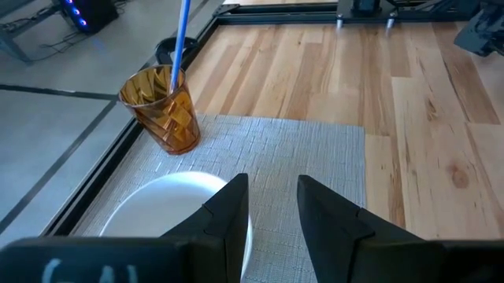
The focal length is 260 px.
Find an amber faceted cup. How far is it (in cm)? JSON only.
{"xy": [161, 109], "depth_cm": 32.7}
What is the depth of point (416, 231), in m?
0.282
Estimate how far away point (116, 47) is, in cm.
282.1
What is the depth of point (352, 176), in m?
0.339
